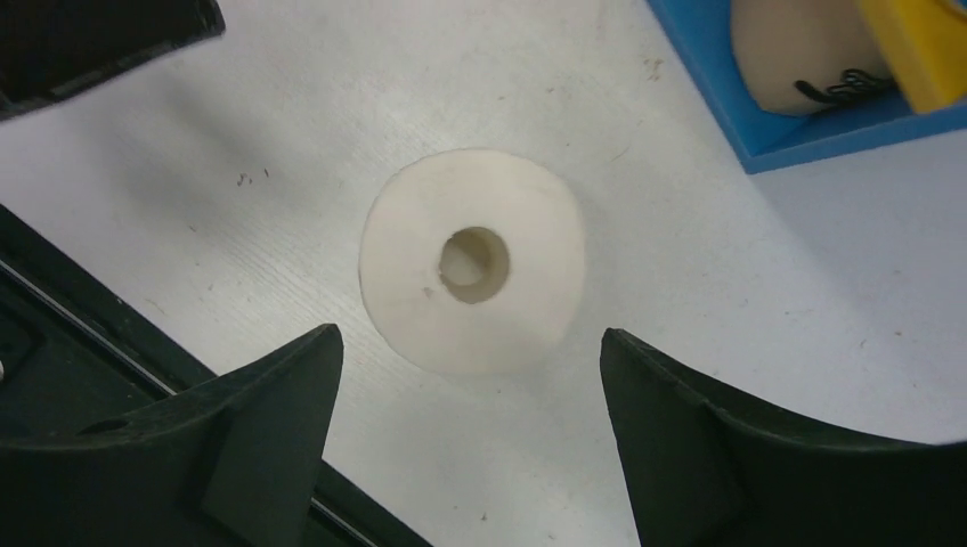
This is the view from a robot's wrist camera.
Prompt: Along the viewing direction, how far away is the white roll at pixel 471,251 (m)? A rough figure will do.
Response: From the viewpoint of this photo, the white roll at pixel 471,251 is 0.24m away.

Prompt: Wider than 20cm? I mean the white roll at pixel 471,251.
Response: No.

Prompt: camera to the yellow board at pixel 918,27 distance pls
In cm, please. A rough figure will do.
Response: In this image, the depth of the yellow board at pixel 918,27 is roughly 20cm.

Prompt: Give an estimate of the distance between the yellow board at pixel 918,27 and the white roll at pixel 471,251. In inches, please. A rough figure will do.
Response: In the real scene, the yellow board at pixel 918,27 and the white roll at pixel 471,251 are separated by 8in, point to point.

